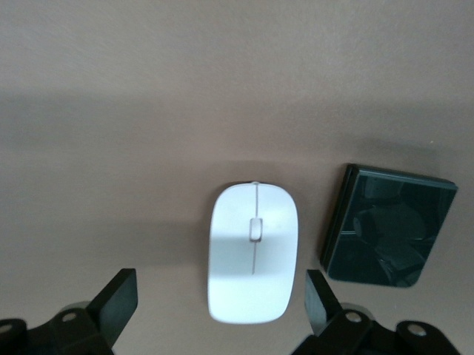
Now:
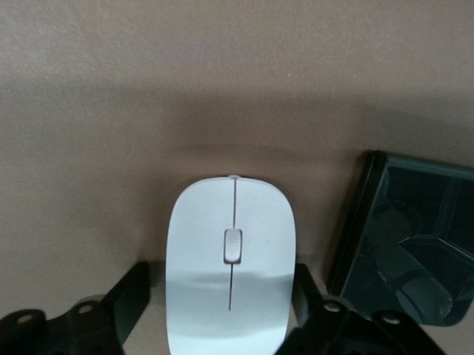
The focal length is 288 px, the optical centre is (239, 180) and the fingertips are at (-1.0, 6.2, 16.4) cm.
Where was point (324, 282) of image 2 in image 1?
[318, 257]
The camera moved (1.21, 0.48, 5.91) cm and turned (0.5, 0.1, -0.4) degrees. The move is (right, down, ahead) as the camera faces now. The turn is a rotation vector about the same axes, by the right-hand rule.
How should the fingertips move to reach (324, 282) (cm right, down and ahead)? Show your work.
Match in image 1: (318, 257)
Lens distortion: small
Without the rotation = (318, 257) rotated by (-0.5, -0.1, 0.4) degrees = (317, 260)
Shift in y = 260 − 282 = -22 px
Pixels from centre = 260 − 180 = 80 px
Depth = (focal length × move down − pixels from centre × move ahead) ÷ shift = (288 × 0.48 − 80 × 5.91) ÷ (-22) = (138.24 − 472.8) ÷ (-22) = -334.56 ÷ (-22) = 15.2 cm
Right of the camera = (x − centre x) × depth ÷ focal length = (324 − 239) × 15.2 ÷ 288 = 4.5 cm
Down from the camera = (y − centre y) × depth ÷ focal length = (282 − 180) × 15.2 ÷ 288 = 5.4 cm
From the fingertips = (right, down, depth) − fingertips = (4.5, 5.4, 15.2) − (-1.0, 6.2, 16.4) = (5.5, -0.8, -1.2) cm
Between the fingers? no
